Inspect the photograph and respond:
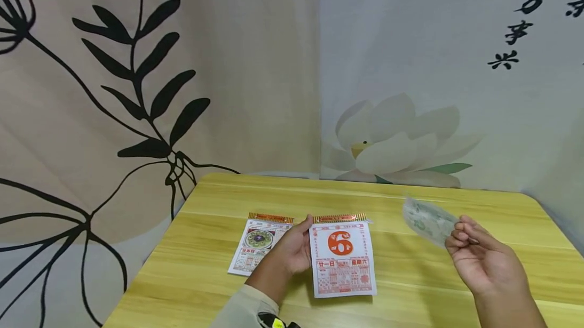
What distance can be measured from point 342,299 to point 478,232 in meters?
0.290

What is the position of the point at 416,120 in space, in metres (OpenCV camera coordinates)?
(0.307, -0.119, 0.642)

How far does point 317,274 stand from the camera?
1.634ft

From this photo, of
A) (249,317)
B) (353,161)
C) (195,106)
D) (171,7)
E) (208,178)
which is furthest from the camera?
(208,178)

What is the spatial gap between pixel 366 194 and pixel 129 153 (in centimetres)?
60.4

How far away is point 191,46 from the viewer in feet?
1.878

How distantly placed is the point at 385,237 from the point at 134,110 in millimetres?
668

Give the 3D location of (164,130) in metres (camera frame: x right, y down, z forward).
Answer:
(-0.327, -0.096, 0.650)

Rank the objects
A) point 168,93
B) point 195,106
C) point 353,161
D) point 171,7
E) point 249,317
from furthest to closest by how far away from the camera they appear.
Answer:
point 353,161
point 195,106
point 168,93
point 171,7
point 249,317

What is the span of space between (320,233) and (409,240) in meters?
0.254

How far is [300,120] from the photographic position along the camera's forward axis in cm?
67.3

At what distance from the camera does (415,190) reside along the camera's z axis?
0.733 meters

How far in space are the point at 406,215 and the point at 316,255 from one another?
0.745ft

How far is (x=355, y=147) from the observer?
28.61 inches

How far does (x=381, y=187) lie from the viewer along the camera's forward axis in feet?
2.511

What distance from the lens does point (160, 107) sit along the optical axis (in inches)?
24.16

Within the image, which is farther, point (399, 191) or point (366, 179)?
point (366, 179)

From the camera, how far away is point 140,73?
21.54 inches

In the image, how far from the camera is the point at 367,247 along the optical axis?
519 millimetres

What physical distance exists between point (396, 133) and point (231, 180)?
0.520m

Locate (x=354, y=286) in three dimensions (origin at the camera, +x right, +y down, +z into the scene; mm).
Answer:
(122, 266, 501)

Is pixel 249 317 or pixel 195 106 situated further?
pixel 195 106

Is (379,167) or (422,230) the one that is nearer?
(422,230)
